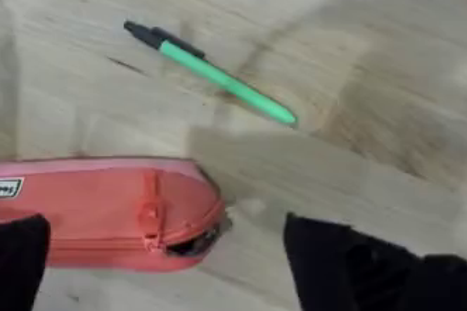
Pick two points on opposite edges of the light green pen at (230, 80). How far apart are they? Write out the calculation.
Actual span ≈ 14.5 cm
Opposite edges: (128, 21), (296, 119)
Span in pixels = sqrt((296 - 128)^2 + (119 - 21)^2) = 194 px
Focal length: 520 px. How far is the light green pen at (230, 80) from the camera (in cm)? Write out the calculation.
Depth = focal length * actual span / span in pixels = 520 * 14.5 / 194 = 38.9 cm
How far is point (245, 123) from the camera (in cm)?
39.1
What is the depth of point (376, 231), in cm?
38.7
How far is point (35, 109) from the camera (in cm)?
42.9
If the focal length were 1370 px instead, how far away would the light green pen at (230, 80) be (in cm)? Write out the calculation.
Depth = focal length * actual span / span in pixels = 1370 * 14.5 / 194 = 102.4 cm
